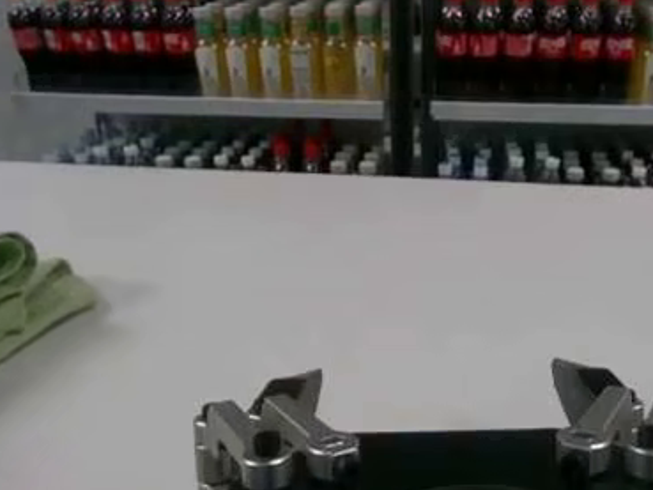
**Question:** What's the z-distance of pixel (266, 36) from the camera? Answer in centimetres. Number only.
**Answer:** 132.6

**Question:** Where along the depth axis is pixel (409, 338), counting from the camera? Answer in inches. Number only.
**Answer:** 14.5

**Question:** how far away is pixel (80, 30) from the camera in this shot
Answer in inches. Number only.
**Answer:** 55.9

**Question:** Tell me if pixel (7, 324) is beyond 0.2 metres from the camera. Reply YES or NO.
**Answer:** YES.

